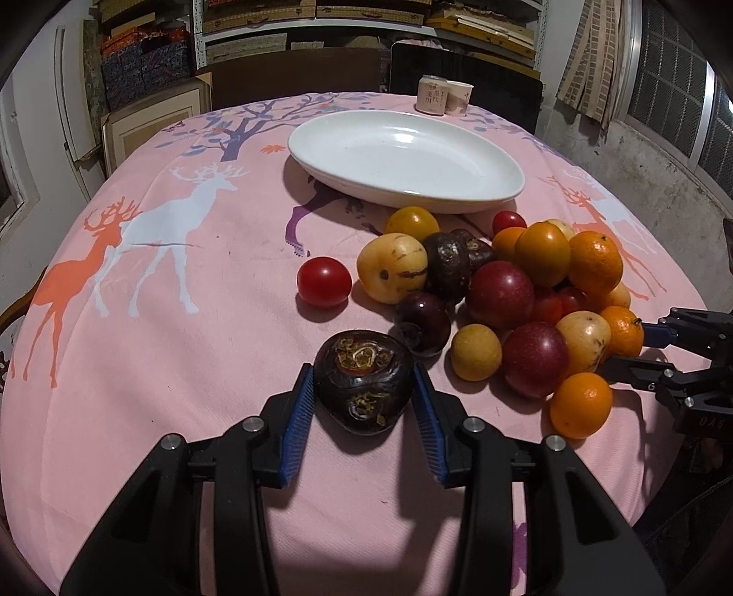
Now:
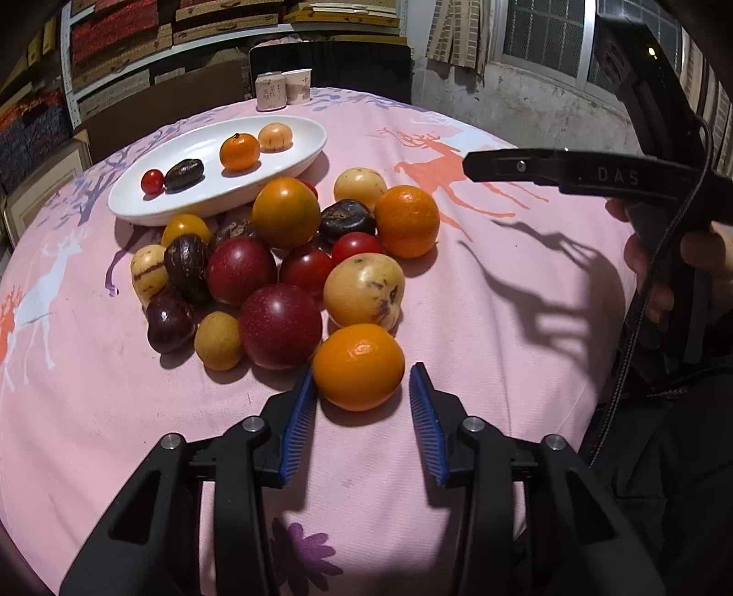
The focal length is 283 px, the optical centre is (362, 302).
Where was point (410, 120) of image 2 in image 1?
[563, 171]
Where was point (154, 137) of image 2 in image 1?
[302, 100]
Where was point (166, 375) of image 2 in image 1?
hidden
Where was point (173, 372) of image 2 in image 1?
hidden
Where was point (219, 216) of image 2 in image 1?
hidden
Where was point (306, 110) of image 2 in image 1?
[467, 126]
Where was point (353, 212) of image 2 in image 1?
hidden
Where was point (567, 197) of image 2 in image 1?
[677, 291]
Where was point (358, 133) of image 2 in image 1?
[527, 172]
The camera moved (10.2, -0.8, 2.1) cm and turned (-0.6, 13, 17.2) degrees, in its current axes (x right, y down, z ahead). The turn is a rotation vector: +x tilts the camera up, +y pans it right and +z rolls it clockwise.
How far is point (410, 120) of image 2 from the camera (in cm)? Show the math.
Match in image 1: (563, 171)
Lens distortion: too large to triangulate
Estimated depth: about 41.5 cm
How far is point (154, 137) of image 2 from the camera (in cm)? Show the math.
Match in image 1: (302, 100)
Lens distortion: too large to triangulate
Estimated depth: about 43.2 cm
